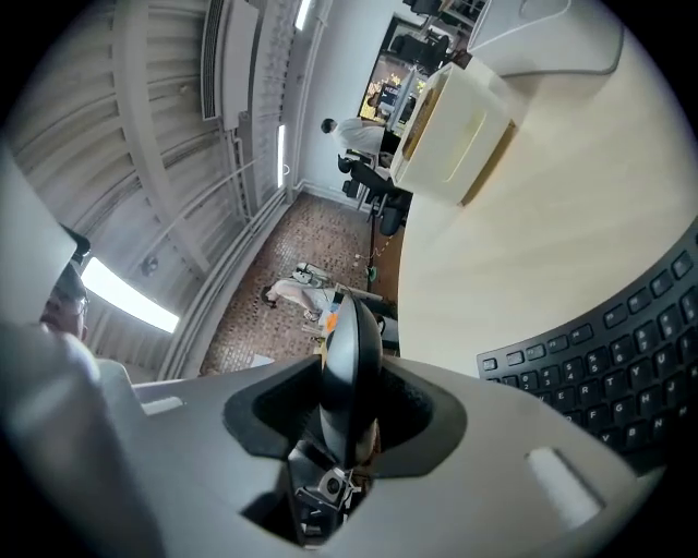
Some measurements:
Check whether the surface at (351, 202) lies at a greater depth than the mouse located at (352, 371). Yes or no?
Yes

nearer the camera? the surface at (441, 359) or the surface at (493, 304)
The surface at (493, 304)

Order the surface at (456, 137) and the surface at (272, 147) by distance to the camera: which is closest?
The surface at (456, 137)

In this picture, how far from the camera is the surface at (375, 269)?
~3.19 metres

